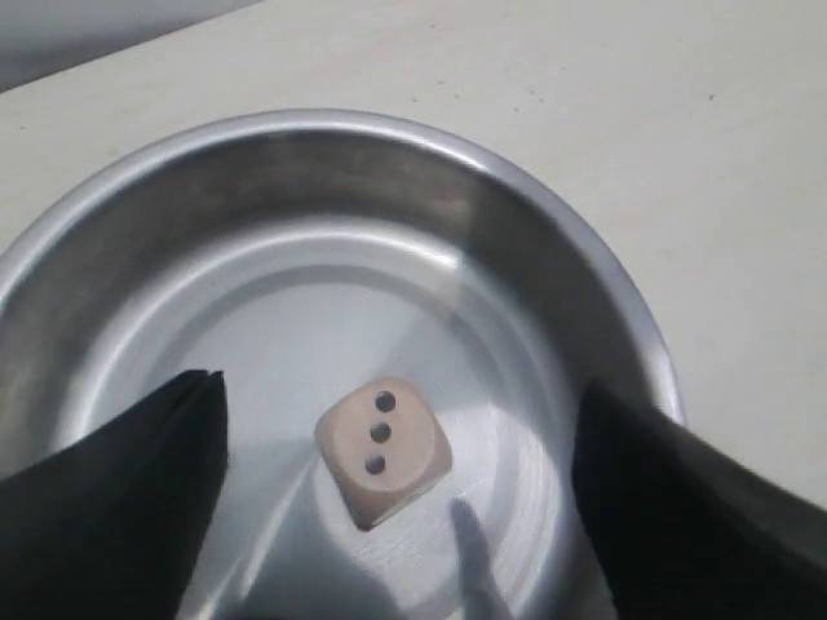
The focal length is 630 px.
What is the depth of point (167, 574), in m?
0.095
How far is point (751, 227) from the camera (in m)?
0.243
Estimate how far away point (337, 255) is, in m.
0.221
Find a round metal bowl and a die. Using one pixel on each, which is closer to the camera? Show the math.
Round metal bowl: at (308, 255), depth ≈ 22.0 cm
Die: at (383, 442), depth ≈ 16.5 cm
Comparison: 16.5 < 22.0
Closer to the camera: die
